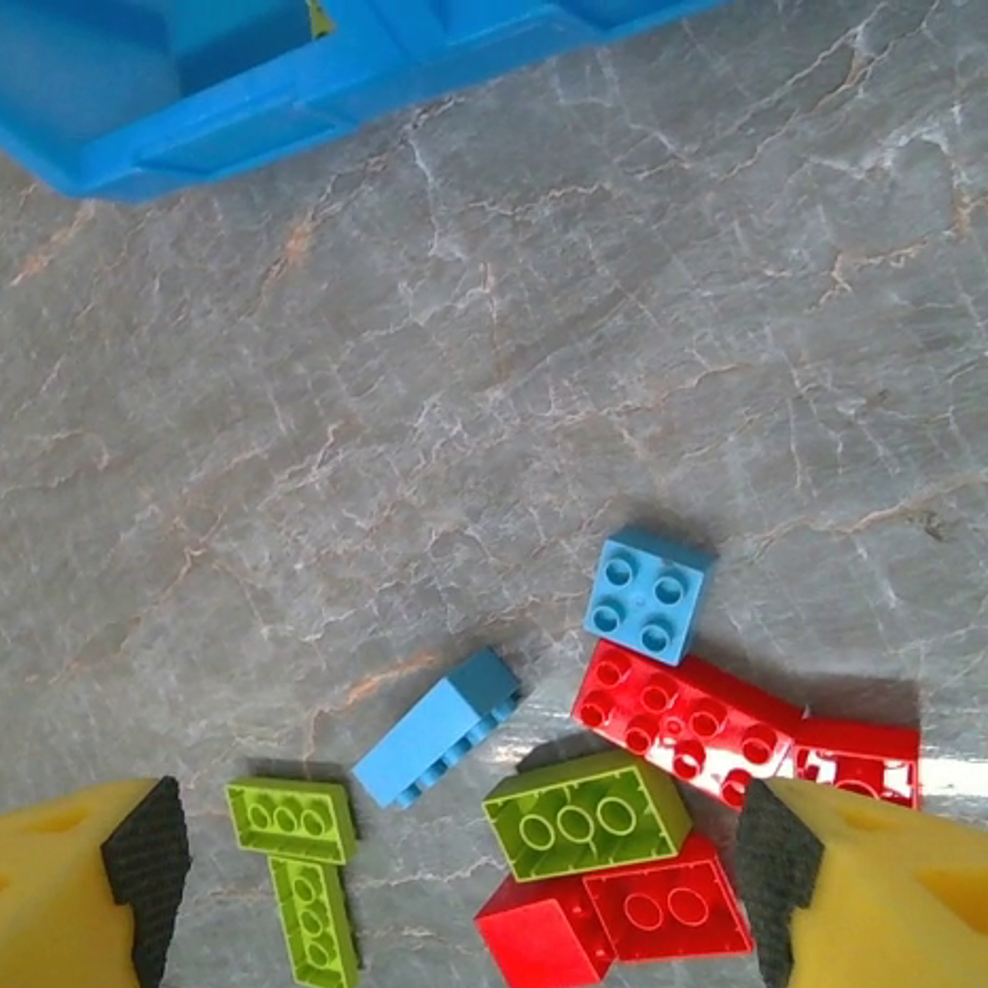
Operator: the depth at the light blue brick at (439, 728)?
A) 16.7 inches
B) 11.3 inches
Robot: B) 11.3 inches
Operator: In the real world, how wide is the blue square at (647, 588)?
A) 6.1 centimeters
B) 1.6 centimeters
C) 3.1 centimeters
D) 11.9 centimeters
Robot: C) 3.1 centimeters
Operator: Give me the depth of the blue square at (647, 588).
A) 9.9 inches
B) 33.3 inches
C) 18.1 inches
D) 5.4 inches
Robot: A) 9.9 inches
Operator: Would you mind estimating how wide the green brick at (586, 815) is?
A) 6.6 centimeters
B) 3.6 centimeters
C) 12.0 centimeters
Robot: B) 3.6 centimeters
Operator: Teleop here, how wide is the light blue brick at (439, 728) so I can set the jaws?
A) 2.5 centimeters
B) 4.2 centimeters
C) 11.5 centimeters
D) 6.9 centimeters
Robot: A) 2.5 centimeters
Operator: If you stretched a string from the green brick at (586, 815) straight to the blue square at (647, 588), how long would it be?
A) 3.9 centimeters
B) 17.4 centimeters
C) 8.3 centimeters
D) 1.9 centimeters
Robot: C) 8.3 centimeters
